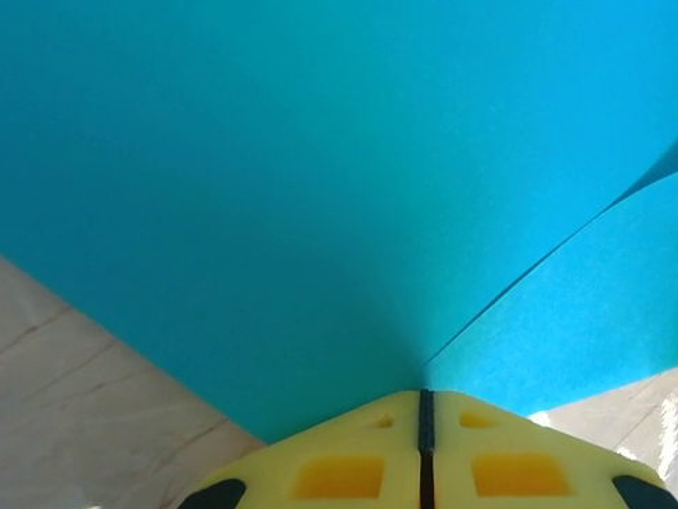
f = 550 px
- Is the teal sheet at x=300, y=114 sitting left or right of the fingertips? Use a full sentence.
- The teal sheet at x=300, y=114 is positioned to the gripper's left.
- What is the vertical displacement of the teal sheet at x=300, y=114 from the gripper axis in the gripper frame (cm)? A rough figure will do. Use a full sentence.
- To bring the jaws onto the teal sheet at x=300, y=114 vertically in the wrist view, the gripper should travel 6 cm up.
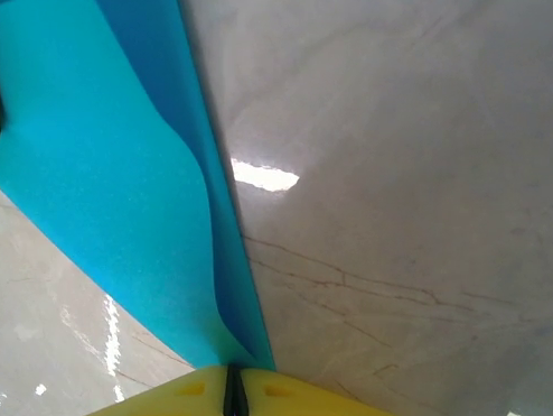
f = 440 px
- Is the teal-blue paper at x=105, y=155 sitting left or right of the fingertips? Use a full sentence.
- The teal-blue paper at x=105, y=155 is positioned to the gripper's left.
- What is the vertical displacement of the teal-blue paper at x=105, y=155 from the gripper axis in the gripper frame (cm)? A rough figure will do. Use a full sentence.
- To bring the jaws onto the teal-blue paper at x=105, y=155 vertically in the wrist view, the gripper should travel 5 cm up.
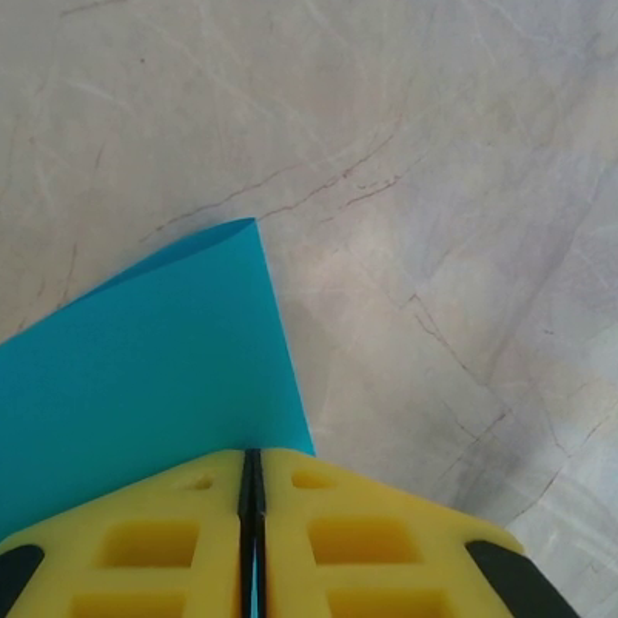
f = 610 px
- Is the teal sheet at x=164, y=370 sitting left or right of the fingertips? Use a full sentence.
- The teal sheet at x=164, y=370 is positioned to the gripper's left.
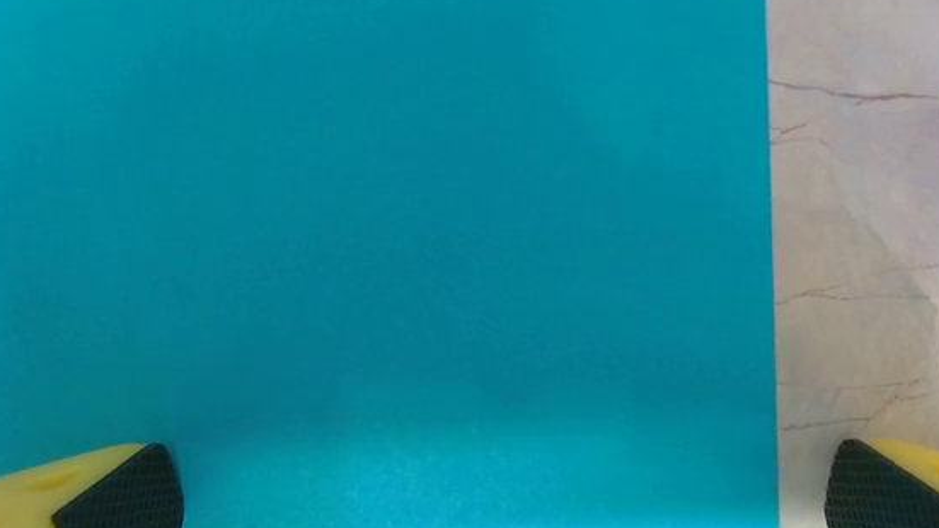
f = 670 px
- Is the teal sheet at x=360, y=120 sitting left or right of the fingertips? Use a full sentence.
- The teal sheet at x=360, y=120 is positioned to the gripper's left.
